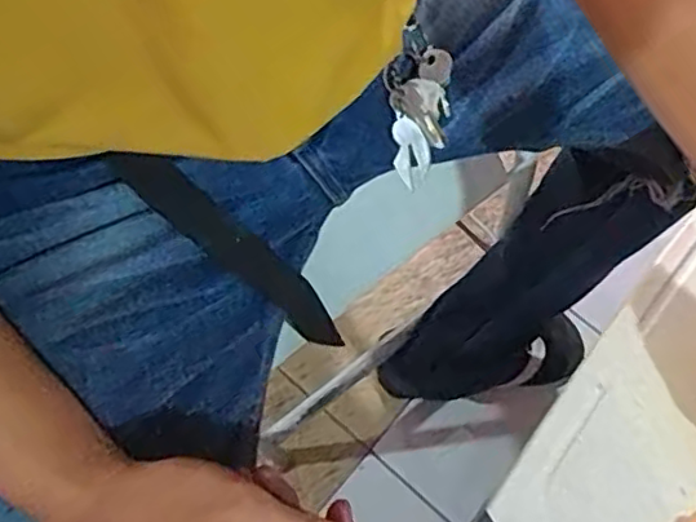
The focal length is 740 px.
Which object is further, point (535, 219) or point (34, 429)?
point (535, 219)

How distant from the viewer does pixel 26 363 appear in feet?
1.23

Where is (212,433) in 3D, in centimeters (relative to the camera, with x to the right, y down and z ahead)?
(-7.6, 9.8, 44.0)

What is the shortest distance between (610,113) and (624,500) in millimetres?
268

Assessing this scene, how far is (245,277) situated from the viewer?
0.45 metres

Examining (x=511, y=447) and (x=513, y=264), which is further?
(x=511, y=447)

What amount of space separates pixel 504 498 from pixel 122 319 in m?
0.23

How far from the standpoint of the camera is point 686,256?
0.43 metres

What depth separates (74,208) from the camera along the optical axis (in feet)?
1.36

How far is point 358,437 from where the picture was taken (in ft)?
2.99

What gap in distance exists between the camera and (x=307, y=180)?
1.536 feet

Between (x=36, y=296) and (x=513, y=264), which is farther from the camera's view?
(x=513, y=264)

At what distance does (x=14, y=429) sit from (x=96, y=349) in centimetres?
6.4

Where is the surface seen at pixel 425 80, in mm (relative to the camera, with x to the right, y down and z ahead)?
(51, -117, 470)

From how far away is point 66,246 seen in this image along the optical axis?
414 millimetres

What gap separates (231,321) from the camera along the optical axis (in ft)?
1.46

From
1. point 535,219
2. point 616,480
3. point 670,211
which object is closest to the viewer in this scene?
point 616,480

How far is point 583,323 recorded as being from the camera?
0.92 meters

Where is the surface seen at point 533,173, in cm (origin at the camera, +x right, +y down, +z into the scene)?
(16.5, -7.8, 64.2)

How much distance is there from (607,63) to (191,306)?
12.44 inches

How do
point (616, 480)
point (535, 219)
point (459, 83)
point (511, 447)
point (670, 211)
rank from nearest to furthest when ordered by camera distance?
point (616, 480) < point (459, 83) < point (670, 211) < point (535, 219) < point (511, 447)

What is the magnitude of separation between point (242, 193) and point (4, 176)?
127mm

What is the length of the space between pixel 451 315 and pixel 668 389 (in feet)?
1.20
